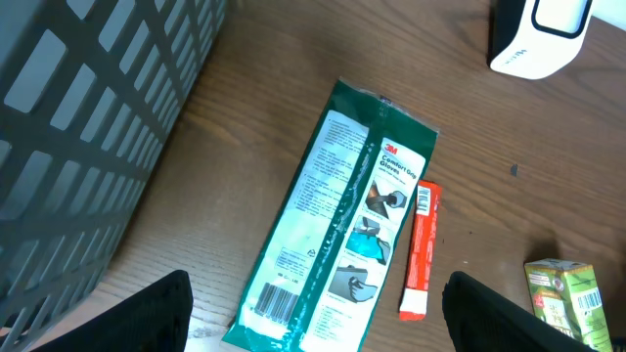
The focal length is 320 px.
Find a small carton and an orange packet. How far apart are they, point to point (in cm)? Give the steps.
Small carton: pixel (561, 279), depth ≈ 34.3 cm
Orange packet: pixel (428, 190), depth ≈ 37.3 cm
Difference in the image plane ≈ 16.7 cm
Depth difference = 37.3 − 34.3 = 3.0 cm
Distance = √(difference in the image plane² + depth difference²) = √(16.7² + 3.0²) = 17.0 cm
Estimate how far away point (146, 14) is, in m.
0.14
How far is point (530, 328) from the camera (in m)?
0.06
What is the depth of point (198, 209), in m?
0.32
